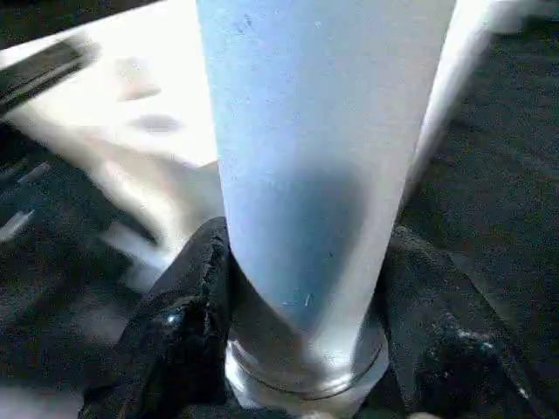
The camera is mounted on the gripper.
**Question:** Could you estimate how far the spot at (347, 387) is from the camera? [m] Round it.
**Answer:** 0.09 m

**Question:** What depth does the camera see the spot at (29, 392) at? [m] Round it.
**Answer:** 0.15 m

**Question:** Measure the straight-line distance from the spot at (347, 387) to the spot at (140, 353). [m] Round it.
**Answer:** 0.06 m

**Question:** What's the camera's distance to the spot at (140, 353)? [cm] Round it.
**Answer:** 6 cm

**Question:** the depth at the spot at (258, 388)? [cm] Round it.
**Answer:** 10 cm

